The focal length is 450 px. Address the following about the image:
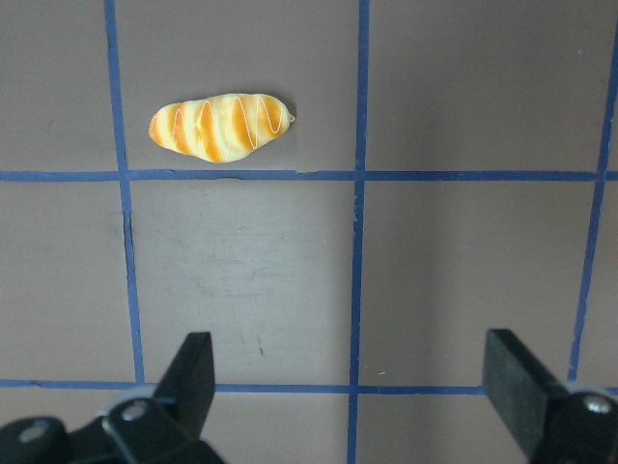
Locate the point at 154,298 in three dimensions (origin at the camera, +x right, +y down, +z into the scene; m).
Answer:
(-0.174, 0.073, 0.485)

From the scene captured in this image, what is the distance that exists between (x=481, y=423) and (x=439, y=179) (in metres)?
0.283

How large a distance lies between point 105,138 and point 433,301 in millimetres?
373

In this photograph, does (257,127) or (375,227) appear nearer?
(257,127)

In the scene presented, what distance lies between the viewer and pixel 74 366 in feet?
1.659

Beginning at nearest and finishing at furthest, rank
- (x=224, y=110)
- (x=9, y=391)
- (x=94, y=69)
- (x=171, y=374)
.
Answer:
1. (x=171, y=374)
2. (x=224, y=110)
3. (x=94, y=69)
4. (x=9, y=391)

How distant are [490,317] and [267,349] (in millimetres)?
241

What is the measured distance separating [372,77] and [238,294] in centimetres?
25.8

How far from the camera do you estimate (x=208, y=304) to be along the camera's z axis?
48.5 centimetres

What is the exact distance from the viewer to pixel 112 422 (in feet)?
0.309

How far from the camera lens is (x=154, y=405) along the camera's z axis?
0.331 feet

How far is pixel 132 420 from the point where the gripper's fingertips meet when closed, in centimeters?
8.2

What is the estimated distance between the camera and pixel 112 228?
469mm

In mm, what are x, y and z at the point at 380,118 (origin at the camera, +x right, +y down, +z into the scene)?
(62, -108, 437)

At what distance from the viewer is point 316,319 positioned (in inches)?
19.13

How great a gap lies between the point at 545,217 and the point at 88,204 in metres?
0.465

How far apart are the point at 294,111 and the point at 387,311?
228 mm

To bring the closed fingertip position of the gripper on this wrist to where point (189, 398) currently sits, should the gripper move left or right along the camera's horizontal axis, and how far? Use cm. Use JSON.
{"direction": "left", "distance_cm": 4.4}

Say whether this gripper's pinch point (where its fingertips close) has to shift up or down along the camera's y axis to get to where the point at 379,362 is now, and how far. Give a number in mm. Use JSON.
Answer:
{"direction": "down", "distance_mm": 106}

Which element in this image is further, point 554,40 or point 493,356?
point 554,40

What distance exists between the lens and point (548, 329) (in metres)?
0.481

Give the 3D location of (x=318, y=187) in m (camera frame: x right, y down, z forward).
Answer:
(0.001, -0.043, 0.454)

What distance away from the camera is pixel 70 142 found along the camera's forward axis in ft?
1.476

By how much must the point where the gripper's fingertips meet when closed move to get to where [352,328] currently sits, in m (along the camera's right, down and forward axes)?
(0.027, 0.067, 0.328)

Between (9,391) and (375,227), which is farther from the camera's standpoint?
(9,391)

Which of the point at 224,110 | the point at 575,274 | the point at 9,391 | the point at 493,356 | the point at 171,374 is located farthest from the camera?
the point at 9,391

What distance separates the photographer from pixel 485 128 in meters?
0.436
